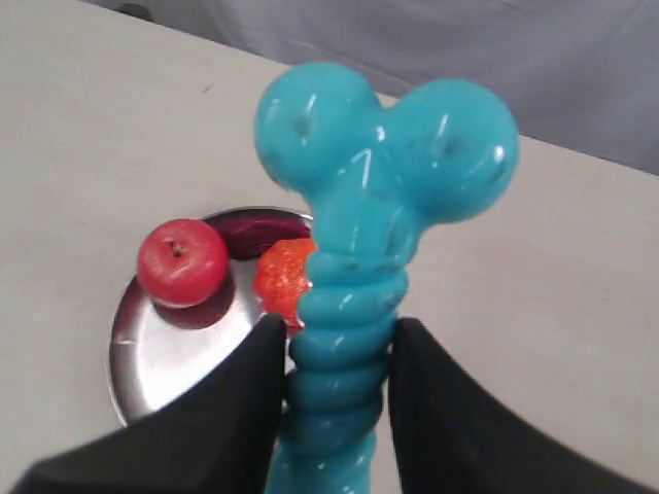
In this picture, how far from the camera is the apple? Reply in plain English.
It's about 44.6 cm away.
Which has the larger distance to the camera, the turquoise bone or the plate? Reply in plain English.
That would be the plate.
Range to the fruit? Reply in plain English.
The fruit sits about 45.7 cm away.
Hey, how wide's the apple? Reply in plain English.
Roughly 7.9 cm.
